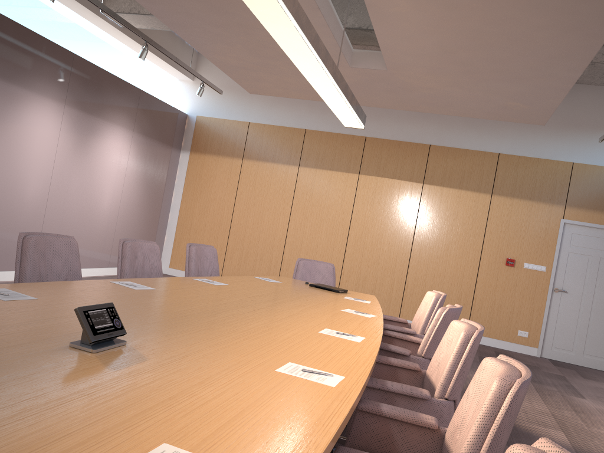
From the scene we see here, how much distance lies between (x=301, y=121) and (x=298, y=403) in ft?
26.4

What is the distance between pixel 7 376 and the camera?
1413 mm

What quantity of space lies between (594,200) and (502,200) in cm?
131

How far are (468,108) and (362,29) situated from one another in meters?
1.61

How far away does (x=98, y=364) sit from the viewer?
5.41 ft

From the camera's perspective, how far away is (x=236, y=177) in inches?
376

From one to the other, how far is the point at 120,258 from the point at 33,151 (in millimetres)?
3301

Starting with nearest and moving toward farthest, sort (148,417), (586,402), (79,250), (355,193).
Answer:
1. (148,417)
2. (586,402)
3. (79,250)
4. (355,193)

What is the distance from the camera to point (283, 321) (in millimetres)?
2959

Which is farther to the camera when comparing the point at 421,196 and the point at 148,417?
the point at 421,196

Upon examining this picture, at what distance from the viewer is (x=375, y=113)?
8.94 metres

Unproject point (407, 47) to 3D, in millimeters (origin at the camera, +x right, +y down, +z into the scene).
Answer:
(965, -1640, 4792)

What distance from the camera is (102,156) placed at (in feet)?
25.6

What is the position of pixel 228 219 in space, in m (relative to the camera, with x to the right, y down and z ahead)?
(-1.34, -0.12, 9.55)

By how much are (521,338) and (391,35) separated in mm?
5563

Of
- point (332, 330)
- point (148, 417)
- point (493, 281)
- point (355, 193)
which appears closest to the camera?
point (148, 417)

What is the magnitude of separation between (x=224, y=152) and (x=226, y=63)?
11.2 ft

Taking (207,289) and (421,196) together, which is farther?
(421,196)

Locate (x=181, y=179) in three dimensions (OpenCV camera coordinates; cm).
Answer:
(-226, -90, 987)

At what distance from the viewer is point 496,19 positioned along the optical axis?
393 cm

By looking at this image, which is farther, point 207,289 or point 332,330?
point 207,289

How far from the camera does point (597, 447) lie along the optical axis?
163 inches

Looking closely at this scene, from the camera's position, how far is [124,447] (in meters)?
1.13
